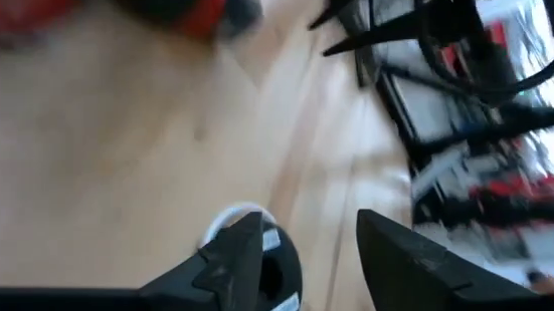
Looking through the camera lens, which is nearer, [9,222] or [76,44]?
[9,222]

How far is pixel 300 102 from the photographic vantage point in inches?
13.67

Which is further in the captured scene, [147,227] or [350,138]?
[350,138]

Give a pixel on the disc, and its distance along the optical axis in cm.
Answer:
[277, 278], 18.8 cm

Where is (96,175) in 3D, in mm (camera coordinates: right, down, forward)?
(-85, 9, 151)

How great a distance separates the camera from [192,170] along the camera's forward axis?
0.660 ft

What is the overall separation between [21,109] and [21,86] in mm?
10

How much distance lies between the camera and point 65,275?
13.1 cm

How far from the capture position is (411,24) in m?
0.202

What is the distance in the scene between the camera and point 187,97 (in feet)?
0.696

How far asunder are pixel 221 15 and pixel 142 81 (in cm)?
6.9

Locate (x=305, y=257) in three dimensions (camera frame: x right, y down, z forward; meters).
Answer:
(0.025, 0.089, 0.281)

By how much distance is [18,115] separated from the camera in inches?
5.17

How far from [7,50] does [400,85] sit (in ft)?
2.108

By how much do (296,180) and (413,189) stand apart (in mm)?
447

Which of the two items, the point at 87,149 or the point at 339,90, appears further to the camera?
the point at 339,90

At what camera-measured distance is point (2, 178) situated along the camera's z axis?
0.122m

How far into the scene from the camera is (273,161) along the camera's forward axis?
0.278m
